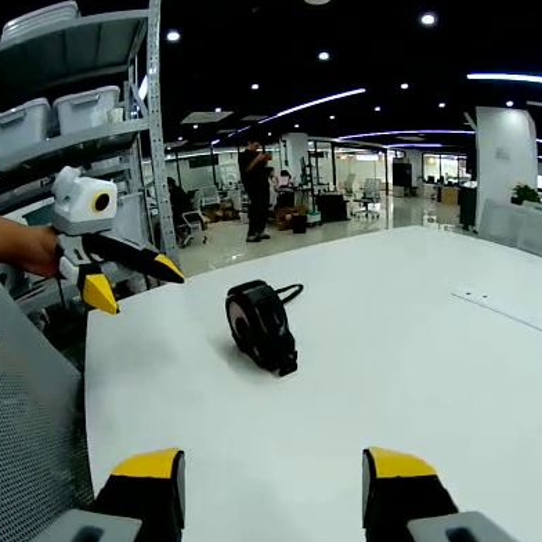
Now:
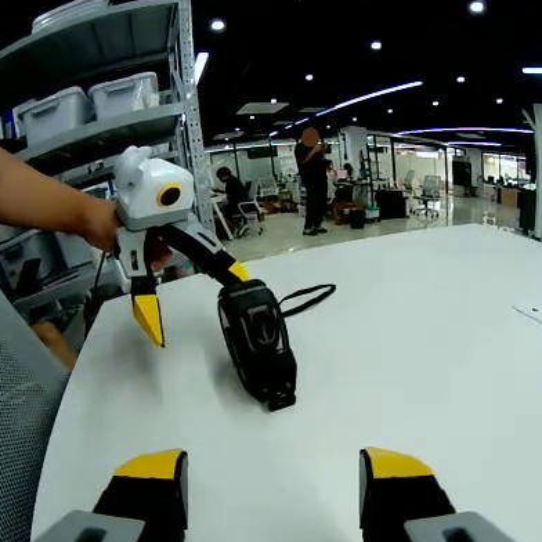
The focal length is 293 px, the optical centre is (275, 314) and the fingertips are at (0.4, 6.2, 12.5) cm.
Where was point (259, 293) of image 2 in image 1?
[265, 290]
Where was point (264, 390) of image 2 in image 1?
[274, 363]
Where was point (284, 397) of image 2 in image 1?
[289, 364]
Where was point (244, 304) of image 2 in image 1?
[255, 298]
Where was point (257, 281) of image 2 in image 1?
[260, 281]
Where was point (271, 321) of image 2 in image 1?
[277, 309]
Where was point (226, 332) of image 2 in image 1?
[234, 323]
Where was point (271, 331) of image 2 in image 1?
[279, 316]
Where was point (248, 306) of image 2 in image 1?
[259, 299]
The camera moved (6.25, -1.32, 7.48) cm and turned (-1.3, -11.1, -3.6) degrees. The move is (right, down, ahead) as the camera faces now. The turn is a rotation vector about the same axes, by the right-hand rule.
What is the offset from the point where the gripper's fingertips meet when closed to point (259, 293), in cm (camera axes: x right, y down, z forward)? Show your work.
Match in image 1: (265, 290)
Lens distortion: small
Without the rotation = (265, 290) rotated by (1.3, 11.1, 3.6) degrees = (324, 284)
Shift in x = 324 - 259 = 65 px
Pixels from centre = 324 - 275 = 49 px
Depth = (focal length * move right - pixels from centre * move ahead) / shift = (293 * 6.25 - 49 * 7.48) / 65 = (1831.25 - 366.52) / 65 = 1464.73 / 65 = 22.5 cm
Right of the camera = (x - centre x) * depth / focal length = (259 - 275) * 22.5 / 293 = -1.2 cm
Down from the camera = (y - centre y) * depth / focal length = (293 - 314) * 22.5 / 293 = -1.6 cm
From the fingertips = (right, down, depth) - fingertips = (-1.2, -1.6, 22.5) - (0.4, 6.2, 12.5) = (-1.6, -7.8, 10.0) cm
Would closing now pinch that exact spot? no
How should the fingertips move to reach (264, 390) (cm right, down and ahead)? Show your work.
Match in image 1: (274, 363)
Lens distortion: small
Without the rotation = (274, 363) rotated by (1.3, 11.1, 3.6) degrees = (328, 359)
Shift in x = 328 - 264 = 64 px
Pixels from centre = 328 - 275 = 53 px
Depth = (focal length * move right - pixels from centre * move ahead) / shift = (293 * 6.25 - 53 * 7.48) / 64 = (1831.25 - 396.44) / 64 = 1434.81 / 64 = 22.4 cm
Right of the camera: about -0.9 cm
Down from the camera: about 6.0 cm
From the fingertips = (right, down, depth) - fingertips = (-0.9, 6.0, 22.4) - (0.4, 6.2, 12.5) = (-1.3, -0.2, 9.9) cm
Would closing now pinch that exact spot? no
